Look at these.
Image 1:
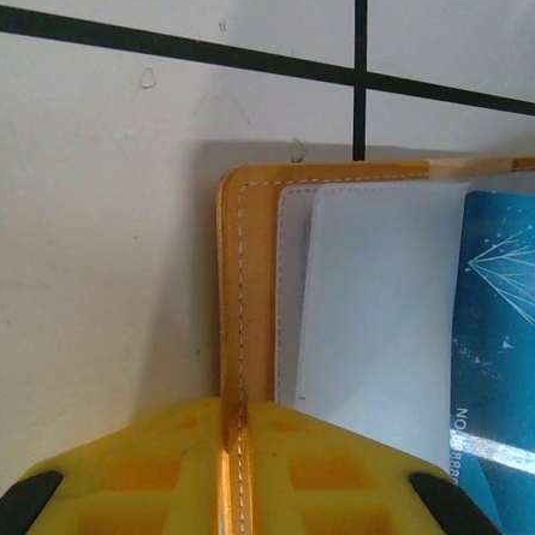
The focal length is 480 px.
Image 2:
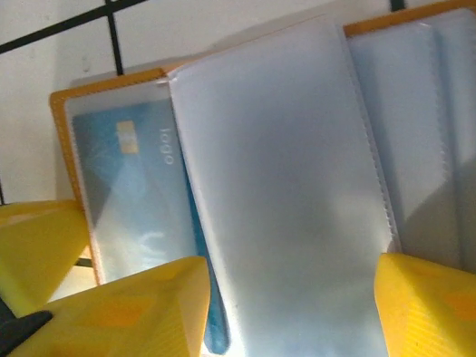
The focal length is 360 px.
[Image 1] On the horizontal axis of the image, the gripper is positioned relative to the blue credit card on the left.
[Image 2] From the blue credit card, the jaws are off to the right as seen in the photo.
